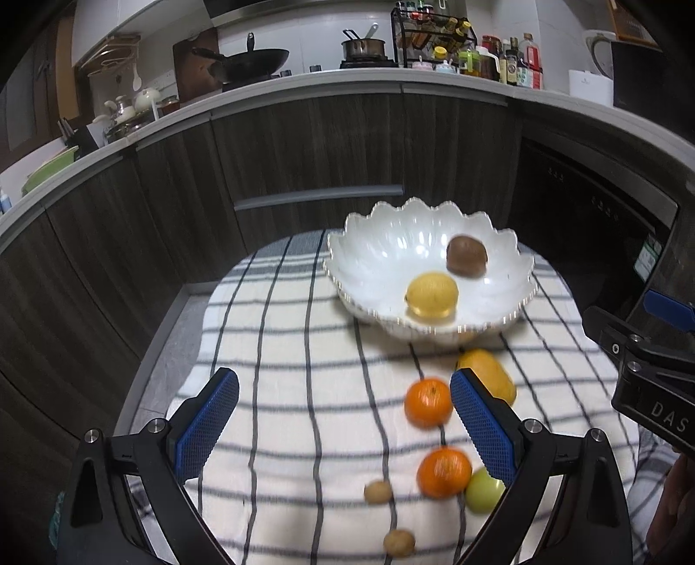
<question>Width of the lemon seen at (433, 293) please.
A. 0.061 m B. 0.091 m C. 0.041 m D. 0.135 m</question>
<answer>A</answer>
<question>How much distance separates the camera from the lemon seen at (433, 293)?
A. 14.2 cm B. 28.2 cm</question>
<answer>B</answer>
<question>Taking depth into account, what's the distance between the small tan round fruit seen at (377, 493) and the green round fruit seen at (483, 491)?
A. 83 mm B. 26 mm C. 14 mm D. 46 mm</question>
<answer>A</answer>
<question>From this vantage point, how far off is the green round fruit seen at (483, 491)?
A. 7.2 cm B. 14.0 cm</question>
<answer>B</answer>
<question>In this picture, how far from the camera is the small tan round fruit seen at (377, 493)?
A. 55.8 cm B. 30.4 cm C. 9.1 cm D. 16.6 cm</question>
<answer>D</answer>
